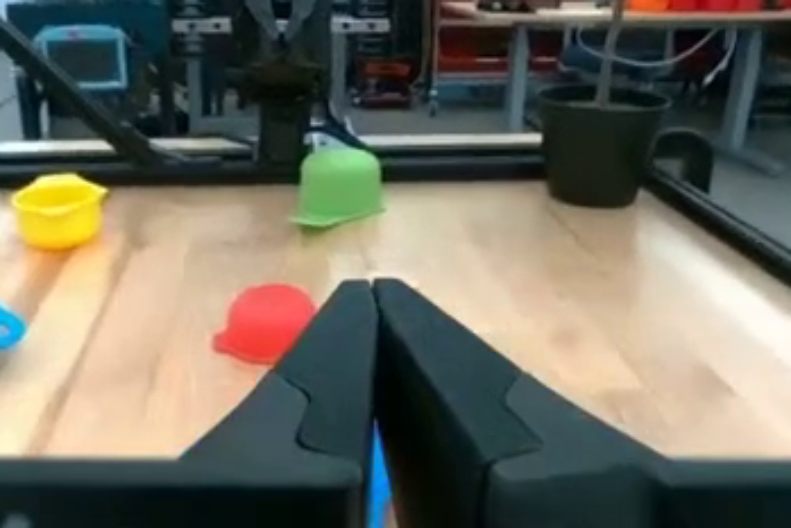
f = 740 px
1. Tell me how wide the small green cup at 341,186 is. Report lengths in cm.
~7.5cm
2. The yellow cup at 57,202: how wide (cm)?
~6.6cm
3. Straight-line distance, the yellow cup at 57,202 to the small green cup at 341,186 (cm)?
~24.6cm
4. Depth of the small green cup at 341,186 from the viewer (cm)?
~65.3cm
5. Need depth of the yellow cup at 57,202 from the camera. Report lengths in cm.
~63.3cm
